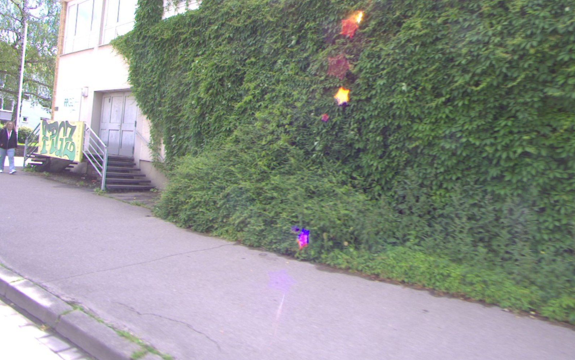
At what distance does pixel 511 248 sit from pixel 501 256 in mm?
209

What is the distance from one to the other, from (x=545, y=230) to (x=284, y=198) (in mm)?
3702

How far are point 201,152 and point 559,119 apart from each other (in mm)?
6256

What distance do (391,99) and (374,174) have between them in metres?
1.23

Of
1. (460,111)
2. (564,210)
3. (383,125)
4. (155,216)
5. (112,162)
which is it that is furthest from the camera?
(112,162)

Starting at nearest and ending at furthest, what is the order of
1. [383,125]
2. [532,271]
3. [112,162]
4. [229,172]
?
[532,271]
[383,125]
[229,172]
[112,162]

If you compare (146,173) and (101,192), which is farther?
(146,173)

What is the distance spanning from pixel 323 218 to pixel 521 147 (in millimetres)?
2841

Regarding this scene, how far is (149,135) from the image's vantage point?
11.6 m

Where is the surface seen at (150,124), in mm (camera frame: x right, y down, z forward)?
(-4325, -1699, 11575)

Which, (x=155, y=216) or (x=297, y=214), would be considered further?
(x=155, y=216)

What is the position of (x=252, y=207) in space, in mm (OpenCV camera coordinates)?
(-600, 447, 6202)

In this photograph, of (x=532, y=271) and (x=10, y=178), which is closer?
(x=532, y=271)

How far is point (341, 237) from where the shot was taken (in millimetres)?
5203

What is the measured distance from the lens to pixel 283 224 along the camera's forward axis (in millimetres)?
5576

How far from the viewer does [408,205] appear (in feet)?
18.0

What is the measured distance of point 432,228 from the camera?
538 centimetres

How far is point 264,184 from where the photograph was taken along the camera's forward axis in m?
6.44

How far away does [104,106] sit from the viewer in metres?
14.3

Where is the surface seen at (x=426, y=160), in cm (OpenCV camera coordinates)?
(221, -30, 555)

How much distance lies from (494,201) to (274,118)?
4165mm

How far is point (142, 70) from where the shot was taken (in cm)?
1151

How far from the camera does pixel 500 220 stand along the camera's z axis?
494 cm
